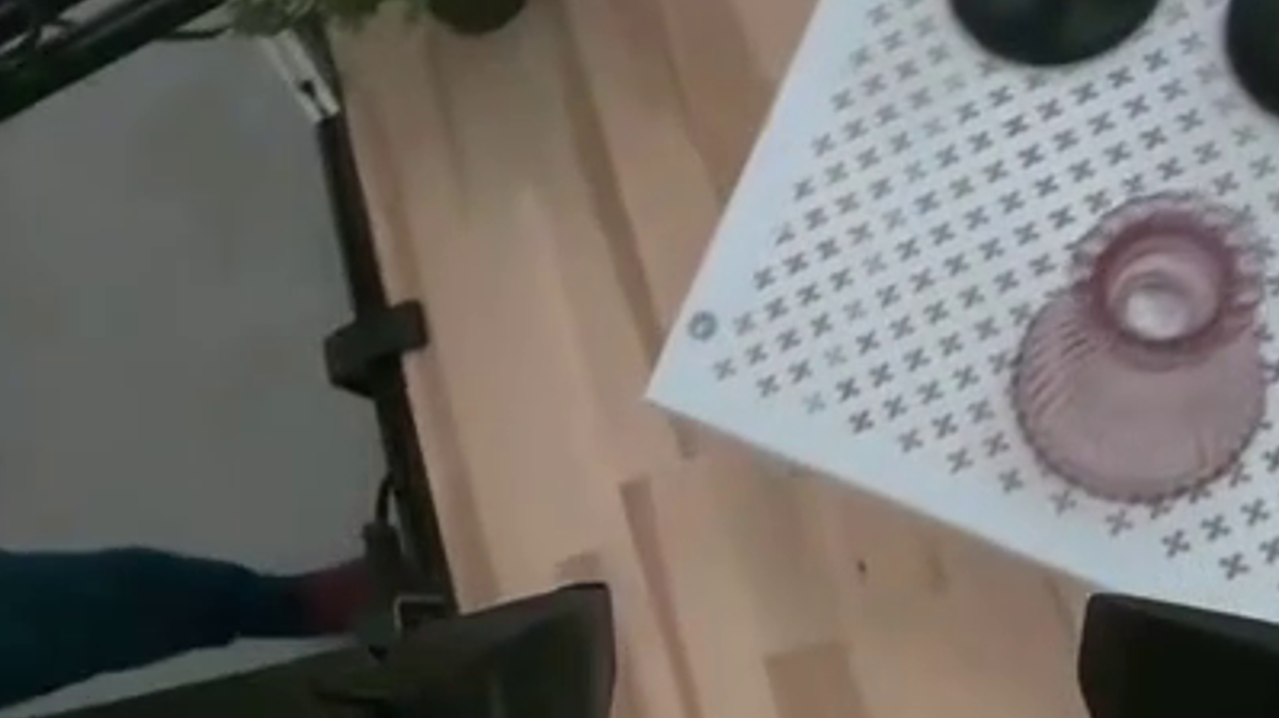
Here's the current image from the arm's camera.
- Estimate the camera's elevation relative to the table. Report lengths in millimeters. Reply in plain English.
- It's 466 mm up.
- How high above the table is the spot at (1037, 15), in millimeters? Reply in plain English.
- It's 168 mm up.
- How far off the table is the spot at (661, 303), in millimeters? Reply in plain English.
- Its height is 0 mm.
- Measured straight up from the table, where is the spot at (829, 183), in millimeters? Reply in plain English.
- It's 155 mm up.
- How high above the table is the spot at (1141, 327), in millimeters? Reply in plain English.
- It's 241 mm up.
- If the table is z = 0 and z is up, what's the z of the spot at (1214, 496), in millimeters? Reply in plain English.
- It's 156 mm up.
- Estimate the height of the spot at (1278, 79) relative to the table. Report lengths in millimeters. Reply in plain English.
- Its height is 166 mm.
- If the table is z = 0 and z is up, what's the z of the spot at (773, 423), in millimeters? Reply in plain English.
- It's 154 mm up.
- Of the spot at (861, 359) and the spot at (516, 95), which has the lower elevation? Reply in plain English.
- It's the spot at (516, 95).
